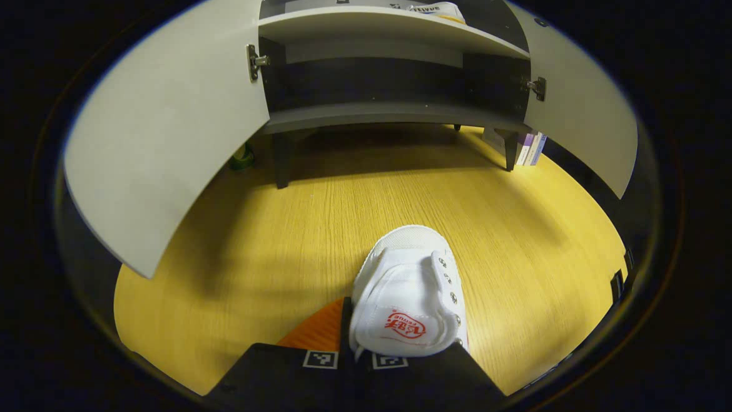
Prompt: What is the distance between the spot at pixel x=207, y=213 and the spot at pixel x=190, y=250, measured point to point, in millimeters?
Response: 84 mm

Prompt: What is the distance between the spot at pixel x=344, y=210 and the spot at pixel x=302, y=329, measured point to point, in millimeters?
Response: 195 mm

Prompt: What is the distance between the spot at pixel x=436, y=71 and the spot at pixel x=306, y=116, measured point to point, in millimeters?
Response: 419 mm

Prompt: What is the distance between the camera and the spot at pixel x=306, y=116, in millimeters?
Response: 225 mm

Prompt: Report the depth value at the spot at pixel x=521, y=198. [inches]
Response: 11.7 in

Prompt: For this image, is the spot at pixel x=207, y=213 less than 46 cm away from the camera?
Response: yes

